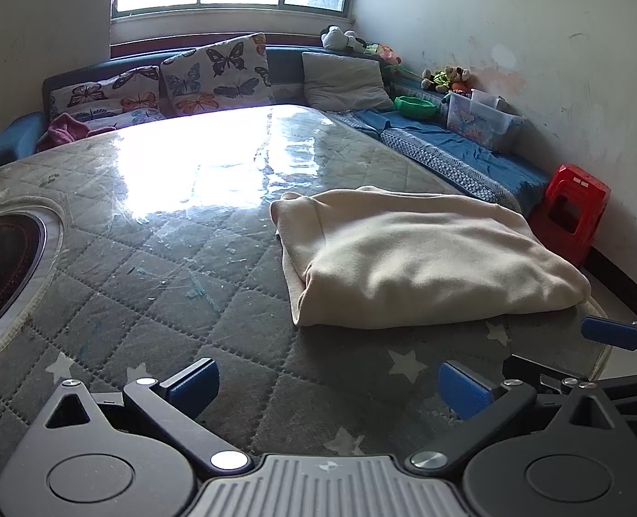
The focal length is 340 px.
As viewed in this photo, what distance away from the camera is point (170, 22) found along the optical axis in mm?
1895

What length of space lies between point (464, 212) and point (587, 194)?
4.707ft

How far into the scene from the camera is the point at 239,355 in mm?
198

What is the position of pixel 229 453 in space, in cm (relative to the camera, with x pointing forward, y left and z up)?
(6.3, 1.9, -4.1)

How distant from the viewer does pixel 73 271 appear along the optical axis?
0.766 feet

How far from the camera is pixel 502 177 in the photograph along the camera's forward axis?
140.5 centimetres

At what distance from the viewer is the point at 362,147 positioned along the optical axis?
1.695 feet

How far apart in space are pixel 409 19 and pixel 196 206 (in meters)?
2.685

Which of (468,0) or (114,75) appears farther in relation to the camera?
(468,0)

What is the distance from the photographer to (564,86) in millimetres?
1362

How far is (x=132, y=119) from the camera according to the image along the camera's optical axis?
54.11 inches

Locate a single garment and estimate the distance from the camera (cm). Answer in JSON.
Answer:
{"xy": [425, 258], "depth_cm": 25.9}

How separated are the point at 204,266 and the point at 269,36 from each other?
2526 millimetres

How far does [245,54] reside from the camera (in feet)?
5.435

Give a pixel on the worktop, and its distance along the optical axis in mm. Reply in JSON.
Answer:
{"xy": [152, 241], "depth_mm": 272}

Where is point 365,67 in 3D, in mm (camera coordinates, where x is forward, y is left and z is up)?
(2047, -306, 1296)

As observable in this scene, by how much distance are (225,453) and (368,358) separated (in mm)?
155

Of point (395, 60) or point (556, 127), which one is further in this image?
point (395, 60)

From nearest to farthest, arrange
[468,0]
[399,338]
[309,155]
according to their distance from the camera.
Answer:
[399,338]
[309,155]
[468,0]
